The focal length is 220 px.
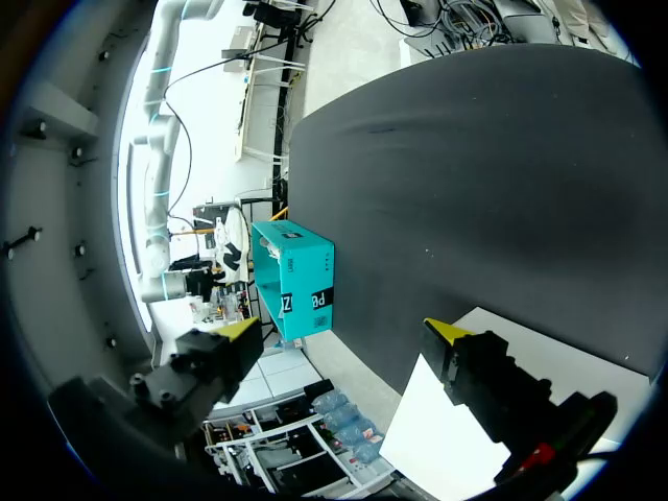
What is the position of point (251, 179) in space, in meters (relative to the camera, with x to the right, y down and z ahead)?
(-1.321, -0.995, 3.012)

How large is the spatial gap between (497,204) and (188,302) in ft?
13.023

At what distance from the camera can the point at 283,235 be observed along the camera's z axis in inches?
25.72

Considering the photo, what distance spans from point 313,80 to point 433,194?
8.714 ft

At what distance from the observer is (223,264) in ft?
2.180

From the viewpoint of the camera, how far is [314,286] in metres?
0.597

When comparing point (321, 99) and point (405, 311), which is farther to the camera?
point (321, 99)

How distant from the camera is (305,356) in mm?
3175

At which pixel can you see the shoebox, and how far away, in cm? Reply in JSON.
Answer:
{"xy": [297, 276], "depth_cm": 56.1}

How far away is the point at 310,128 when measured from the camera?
66.1cm

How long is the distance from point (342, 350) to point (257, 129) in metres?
3.255

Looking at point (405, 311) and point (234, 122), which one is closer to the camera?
point (405, 311)

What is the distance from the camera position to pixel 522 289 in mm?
210

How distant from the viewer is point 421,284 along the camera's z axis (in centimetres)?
36.6

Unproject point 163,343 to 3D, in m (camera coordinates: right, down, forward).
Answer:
(-3.222, 1.810, 2.748)

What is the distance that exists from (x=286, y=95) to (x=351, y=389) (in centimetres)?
428.0

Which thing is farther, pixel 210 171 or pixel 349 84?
pixel 210 171

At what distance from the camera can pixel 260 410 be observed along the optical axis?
2.225 metres
